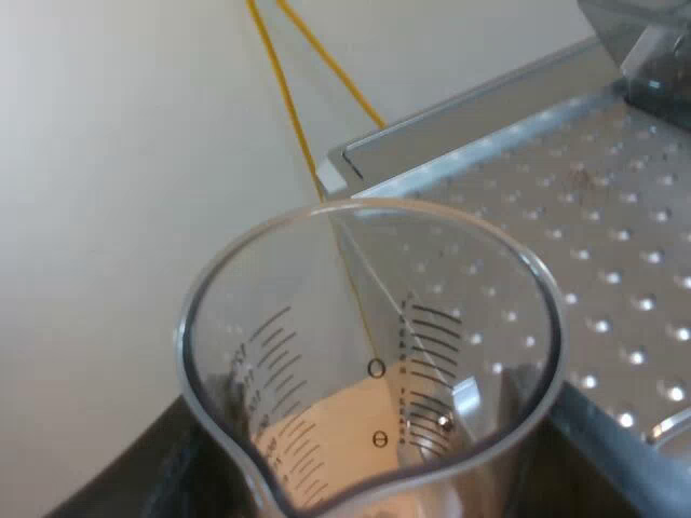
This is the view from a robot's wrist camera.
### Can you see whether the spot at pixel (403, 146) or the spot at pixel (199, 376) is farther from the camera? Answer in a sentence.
Of the spot at pixel (403, 146) and the spot at pixel (199, 376), the camera is farther from the spot at pixel (403, 146).

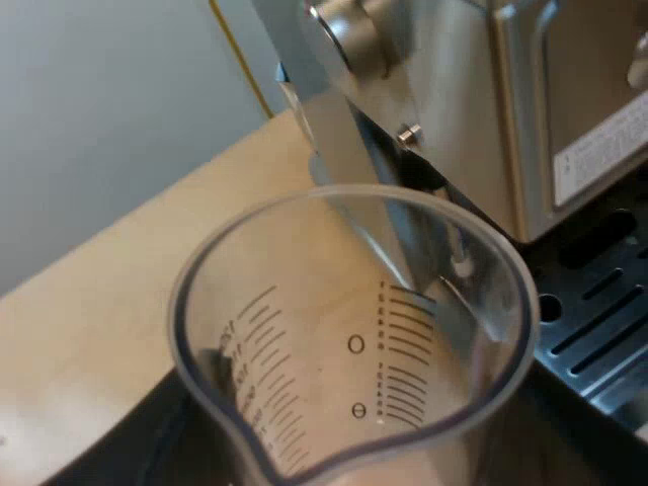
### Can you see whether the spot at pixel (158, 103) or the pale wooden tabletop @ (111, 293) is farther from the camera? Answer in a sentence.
Of the spot at pixel (158, 103) and the pale wooden tabletop @ (111, 293), the camera is farther from the spot at pixel (158, 103).

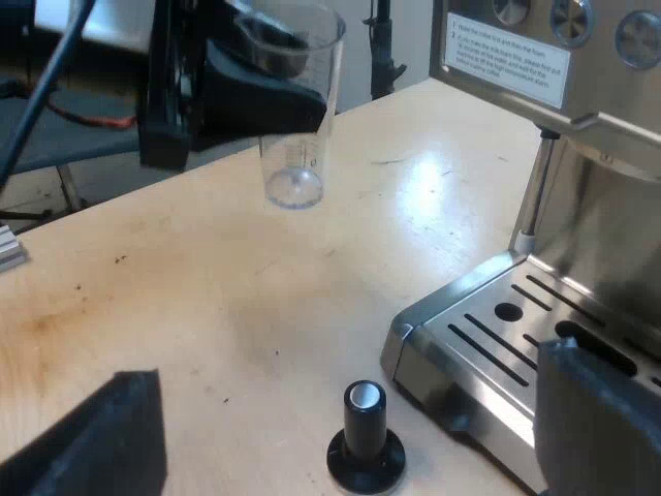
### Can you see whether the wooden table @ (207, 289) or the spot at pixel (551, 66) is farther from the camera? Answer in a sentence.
Of the wooden table @ (207, 289) and the spot at pixel (551, 66), the camera is farther from the wooden table @ (207, 289).

